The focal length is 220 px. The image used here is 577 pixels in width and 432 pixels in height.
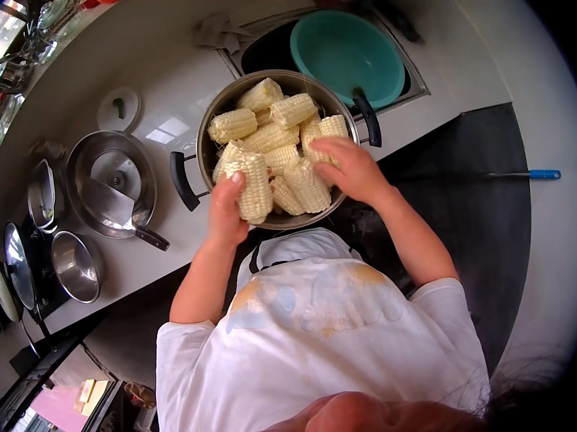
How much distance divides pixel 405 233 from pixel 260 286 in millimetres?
235

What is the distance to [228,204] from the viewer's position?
27.6cm

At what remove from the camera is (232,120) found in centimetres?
36.4

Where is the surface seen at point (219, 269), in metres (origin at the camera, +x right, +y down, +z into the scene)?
(-0.104, 0.082, 0.316)

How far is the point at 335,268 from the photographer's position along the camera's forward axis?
1.028 ft

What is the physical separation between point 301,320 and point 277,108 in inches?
13.30

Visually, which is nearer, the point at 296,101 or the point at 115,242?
the point at 296,101

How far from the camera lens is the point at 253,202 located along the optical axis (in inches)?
11.59

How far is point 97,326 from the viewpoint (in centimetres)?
139.3

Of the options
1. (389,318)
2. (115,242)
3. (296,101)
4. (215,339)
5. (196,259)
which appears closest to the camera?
(389,318)

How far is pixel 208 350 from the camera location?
237 millimetres

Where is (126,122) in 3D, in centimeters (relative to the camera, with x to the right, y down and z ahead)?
(-43.1, -25.9, 44.2)

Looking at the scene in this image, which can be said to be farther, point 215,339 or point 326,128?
point 326,128

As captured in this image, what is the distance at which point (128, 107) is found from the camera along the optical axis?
43.4 cm

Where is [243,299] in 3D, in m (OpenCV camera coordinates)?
(-0.060, 0.115, 0.284)

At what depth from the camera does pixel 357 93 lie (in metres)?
0.66

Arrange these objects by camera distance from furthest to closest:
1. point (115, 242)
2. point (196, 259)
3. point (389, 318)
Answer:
point (115, 242)
point (196, 259)
point (389, 318)

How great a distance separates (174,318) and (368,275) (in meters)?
0.32

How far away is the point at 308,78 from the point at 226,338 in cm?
45.0

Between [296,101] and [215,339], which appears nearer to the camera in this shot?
[215,339]

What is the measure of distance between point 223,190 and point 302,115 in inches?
8.63

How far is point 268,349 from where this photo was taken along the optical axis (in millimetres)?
208

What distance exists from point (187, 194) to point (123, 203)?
0.25 metres
